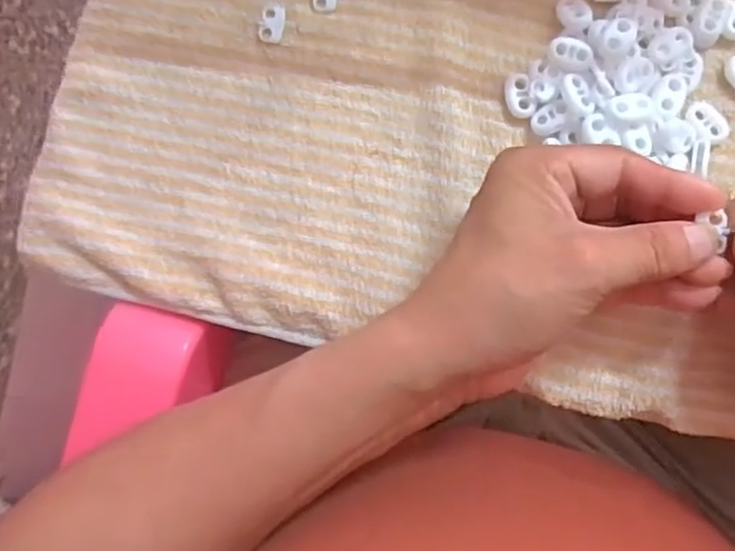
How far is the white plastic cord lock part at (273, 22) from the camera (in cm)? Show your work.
Opposite edges: (271, 4), (271, 44)
True size ≈ 2.1 cm
Apparent size = 44 - 4 = 40 px
Focal length ≈ 660 px
Distance = focal length * true size / apparent size = 660 * 2.1 / 40 = 34.6 cm
